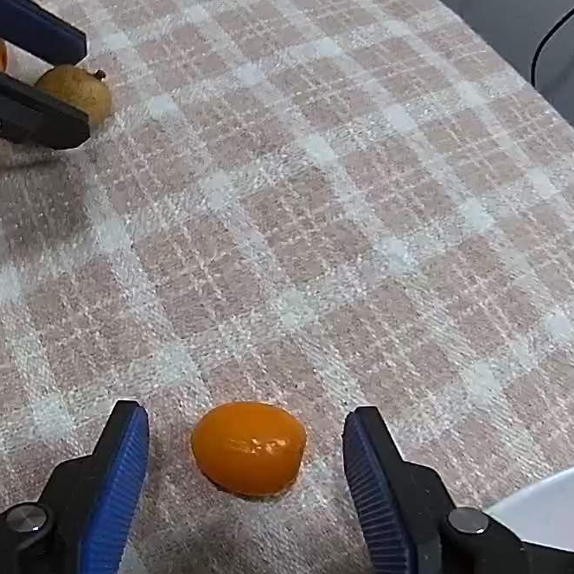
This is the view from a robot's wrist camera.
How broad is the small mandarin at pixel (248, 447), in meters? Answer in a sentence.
Side to side, the width of the small mandarin at pixel (248, 447) is about 0.029 m.

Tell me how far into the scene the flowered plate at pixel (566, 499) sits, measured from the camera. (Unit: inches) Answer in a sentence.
The camera is separated from the flowered plate at pixel (566, 499) by 4.1 in.

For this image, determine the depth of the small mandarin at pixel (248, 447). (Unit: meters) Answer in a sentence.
Seen from the camera, the small mandarin at pixel (248, 447) lies at a depth of 0.123 m.

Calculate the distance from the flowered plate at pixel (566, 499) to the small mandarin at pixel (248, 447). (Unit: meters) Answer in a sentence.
The 3D distance between the flowered plate at pixel (566, 499) and the small mandarin at pixel (248, 447) comes to 0.081 m.

